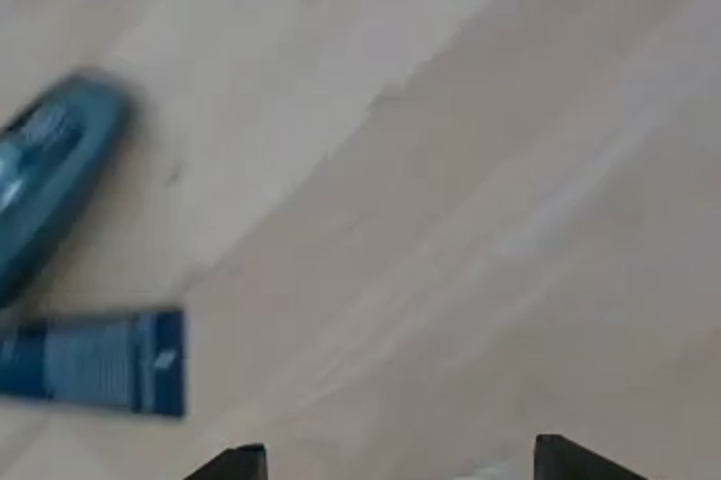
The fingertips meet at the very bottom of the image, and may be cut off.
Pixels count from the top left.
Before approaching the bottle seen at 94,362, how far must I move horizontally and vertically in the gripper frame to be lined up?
10.5 centimetres to the left, 4.4 centimetres down
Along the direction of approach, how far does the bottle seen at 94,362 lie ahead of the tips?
About 15.1 centimetres
